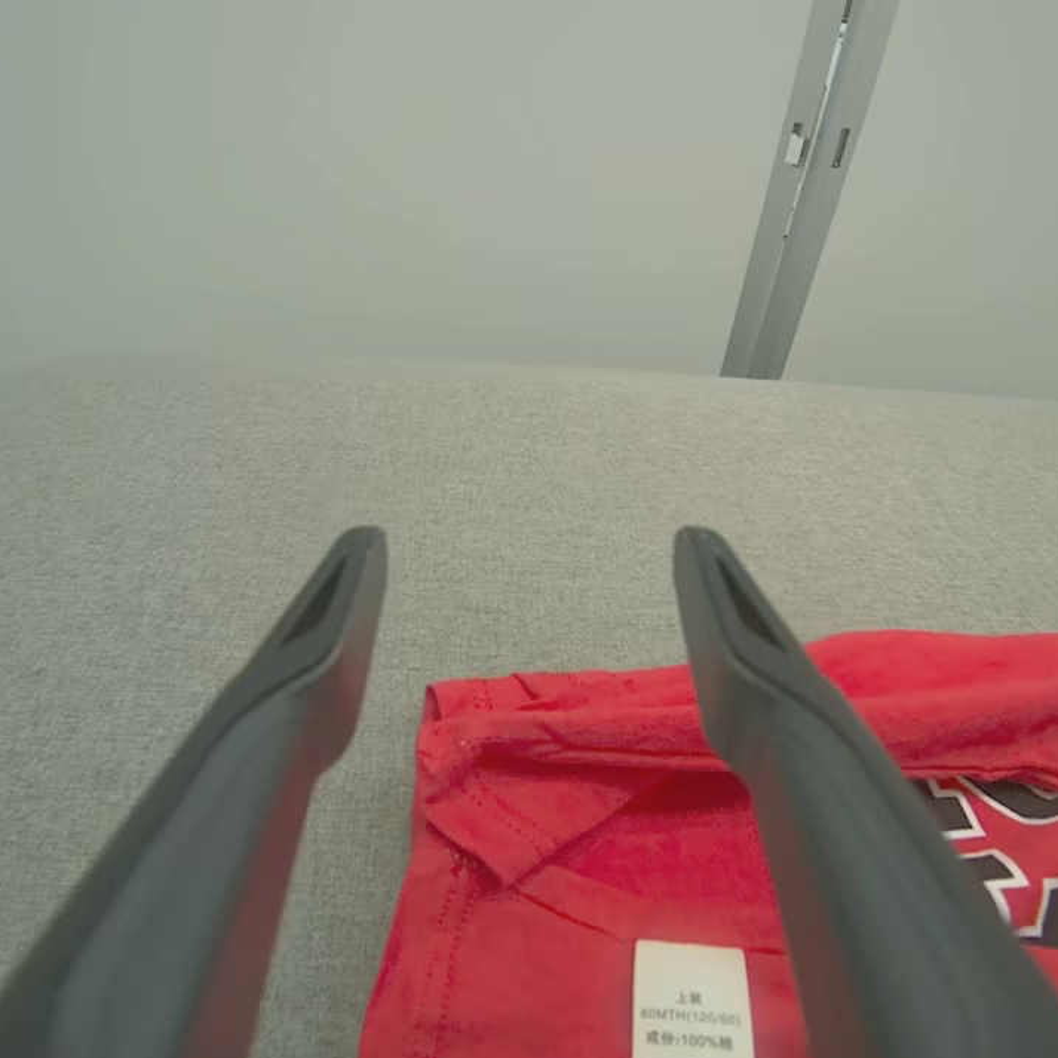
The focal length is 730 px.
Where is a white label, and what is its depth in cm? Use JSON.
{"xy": [692, 1021], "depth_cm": 15.6}
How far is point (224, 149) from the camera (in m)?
0.66
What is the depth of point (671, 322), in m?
0.77
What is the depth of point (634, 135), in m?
0.67
